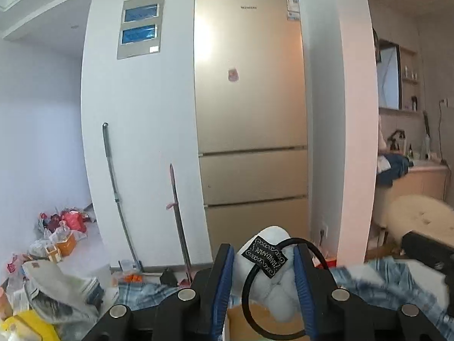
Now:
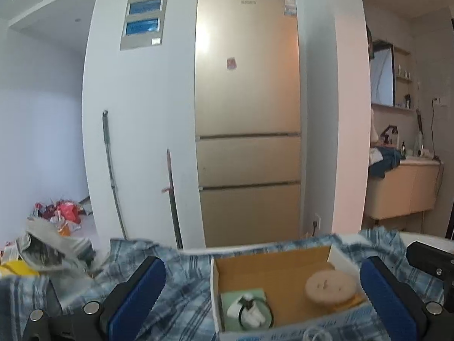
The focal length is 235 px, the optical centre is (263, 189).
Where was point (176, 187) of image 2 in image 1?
[181, 202]
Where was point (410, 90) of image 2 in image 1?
[416, 92]
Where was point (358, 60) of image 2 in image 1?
[365, 66]
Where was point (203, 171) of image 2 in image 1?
[208, 188]
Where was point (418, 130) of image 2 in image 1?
[425, 133]
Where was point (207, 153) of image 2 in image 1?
[211, 170]
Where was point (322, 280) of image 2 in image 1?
hidden
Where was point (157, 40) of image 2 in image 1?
[155, 48]
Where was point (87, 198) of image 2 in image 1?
[91, 206]
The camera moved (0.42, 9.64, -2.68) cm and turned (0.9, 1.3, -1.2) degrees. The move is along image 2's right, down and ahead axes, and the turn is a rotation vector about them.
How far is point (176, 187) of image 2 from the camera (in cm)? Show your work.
Same point in image 1: (181, 202)
Lens distortion: too large to triangulate
Depth ≈ 159.0 cm
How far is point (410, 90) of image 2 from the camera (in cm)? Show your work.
Same point in image 1: (416, 92)
Lens distortion: too large to triangulate
Depth ≈ 176.7 cm
